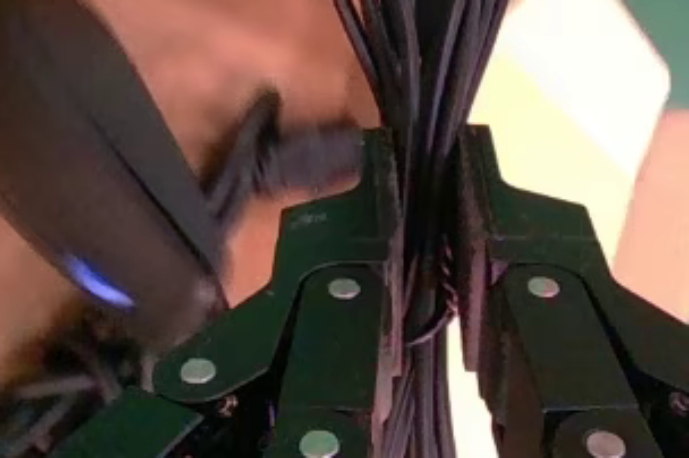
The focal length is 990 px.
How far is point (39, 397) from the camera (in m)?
0.273
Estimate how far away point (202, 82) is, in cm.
30.4
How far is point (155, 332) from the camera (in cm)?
26.4
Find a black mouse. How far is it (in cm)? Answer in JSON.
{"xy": [69, 157], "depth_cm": 24.4}
